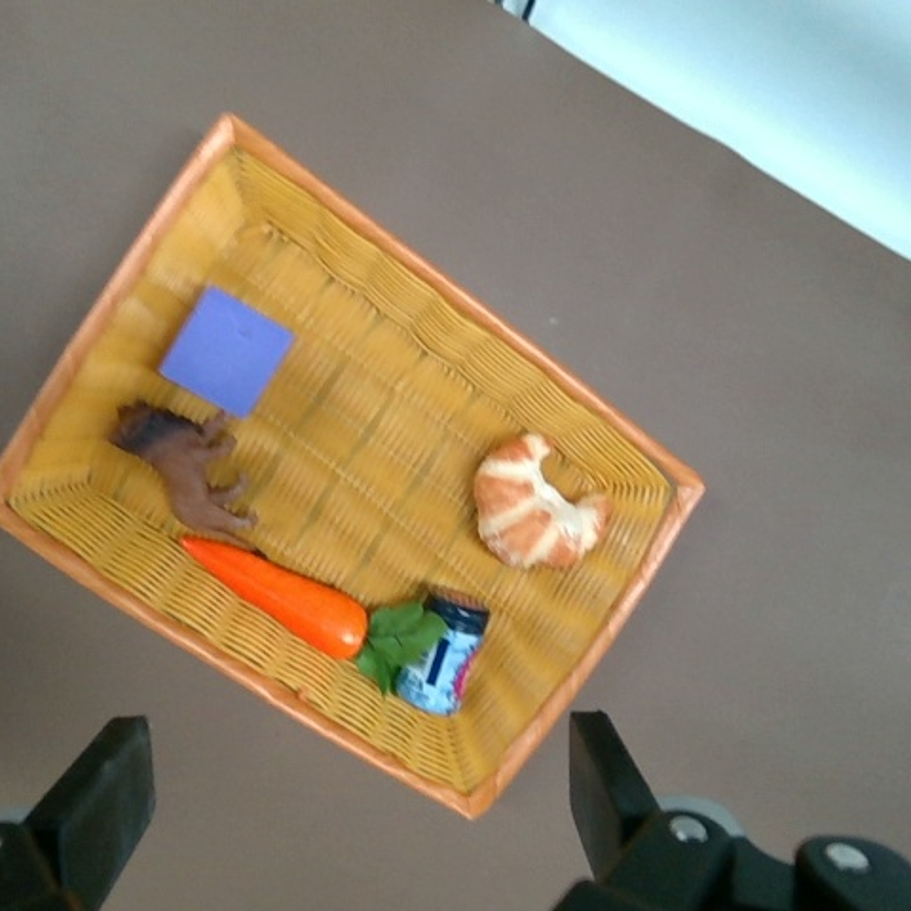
Q: If this photo were rotated 180 degrees, which side would the carrot be on, right or left?
A: right
Q: If the carrot swapped spots with whatever lies at the centre of the frame, would the carrot head right or left?
A: right
